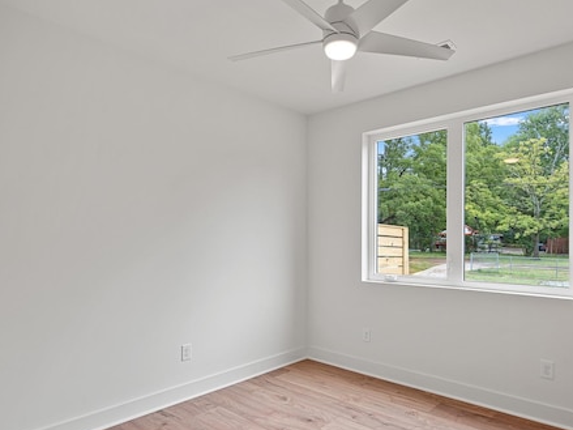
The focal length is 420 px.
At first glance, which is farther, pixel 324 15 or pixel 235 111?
pixel 235 111

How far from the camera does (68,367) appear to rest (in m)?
2.59

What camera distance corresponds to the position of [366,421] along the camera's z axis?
2.71m

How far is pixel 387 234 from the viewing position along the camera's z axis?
12.4ft

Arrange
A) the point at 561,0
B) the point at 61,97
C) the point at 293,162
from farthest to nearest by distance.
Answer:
the point at 293,162
the point at 61,97
the point at 561,0

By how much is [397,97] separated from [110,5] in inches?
87.4

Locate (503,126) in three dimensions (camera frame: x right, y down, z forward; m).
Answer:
(1.60, -0.65, 3.07)

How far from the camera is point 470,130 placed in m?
3.24

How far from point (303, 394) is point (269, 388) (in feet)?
0.96

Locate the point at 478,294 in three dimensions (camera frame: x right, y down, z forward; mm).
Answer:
(1409, 586, 3002)

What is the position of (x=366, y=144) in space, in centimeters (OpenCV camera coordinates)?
(73, -64, 386)

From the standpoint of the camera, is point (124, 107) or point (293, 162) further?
point (293, 162)

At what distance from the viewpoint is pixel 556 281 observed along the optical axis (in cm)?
275

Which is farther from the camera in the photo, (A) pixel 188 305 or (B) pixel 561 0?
(A) pixel 188 305

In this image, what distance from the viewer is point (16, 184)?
2452 mm

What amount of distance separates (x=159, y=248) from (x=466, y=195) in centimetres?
235

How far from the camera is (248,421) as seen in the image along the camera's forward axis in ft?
9.07

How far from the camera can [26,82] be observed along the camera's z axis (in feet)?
8.26

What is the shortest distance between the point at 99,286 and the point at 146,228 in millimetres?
493

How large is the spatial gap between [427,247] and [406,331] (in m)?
0.72

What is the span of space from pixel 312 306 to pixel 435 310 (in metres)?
1.30

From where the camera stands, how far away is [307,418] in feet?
9.11

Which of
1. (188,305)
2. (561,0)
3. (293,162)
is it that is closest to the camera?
(561,0)
